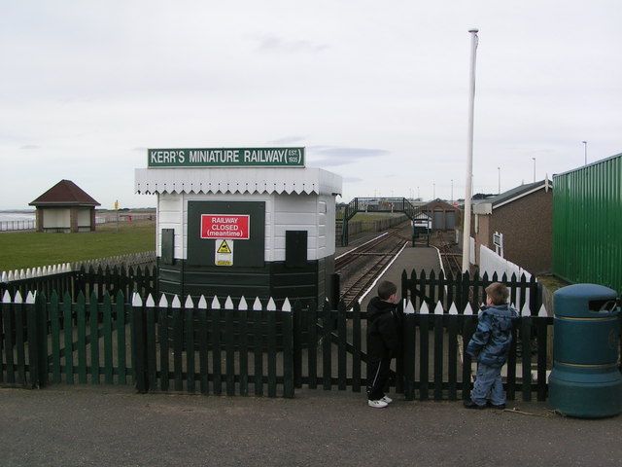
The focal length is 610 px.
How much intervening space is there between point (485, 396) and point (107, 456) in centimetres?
375

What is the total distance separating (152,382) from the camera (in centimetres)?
705

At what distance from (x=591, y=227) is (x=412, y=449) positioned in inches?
455

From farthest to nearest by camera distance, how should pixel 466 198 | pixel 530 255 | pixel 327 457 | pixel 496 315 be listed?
1. pixel 530 255
2. pixel 466 198
3. pixel 496 315
4. pixel 327 457

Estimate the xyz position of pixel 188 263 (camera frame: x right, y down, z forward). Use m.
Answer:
(-1.90, 0.46, 9.36)

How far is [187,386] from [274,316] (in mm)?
1329

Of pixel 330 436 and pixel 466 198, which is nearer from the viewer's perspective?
pixel 330 436

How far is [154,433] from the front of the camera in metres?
5.77

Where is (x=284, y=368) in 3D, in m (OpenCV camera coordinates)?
(-0.30, 1.52, 6.83)

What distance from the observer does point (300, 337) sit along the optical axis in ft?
22.9

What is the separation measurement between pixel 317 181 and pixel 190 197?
2.00m

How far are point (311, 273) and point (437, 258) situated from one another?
26557 mm

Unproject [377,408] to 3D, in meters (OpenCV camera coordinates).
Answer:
(0.71, 1.85, 6.43)

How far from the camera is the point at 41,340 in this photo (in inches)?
285

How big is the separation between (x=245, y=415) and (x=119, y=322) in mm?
1937

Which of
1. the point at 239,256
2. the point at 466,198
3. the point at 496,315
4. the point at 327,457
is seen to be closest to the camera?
the point at 327,457

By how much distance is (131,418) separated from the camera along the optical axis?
6172 mm

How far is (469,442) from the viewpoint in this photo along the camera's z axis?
5.48m

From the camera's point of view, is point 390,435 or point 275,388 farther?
point 275,388

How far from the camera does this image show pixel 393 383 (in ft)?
22.3

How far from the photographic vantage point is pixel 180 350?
23.0 ft

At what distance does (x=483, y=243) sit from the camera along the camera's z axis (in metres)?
25.9

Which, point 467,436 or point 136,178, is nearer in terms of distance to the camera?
point 467,436
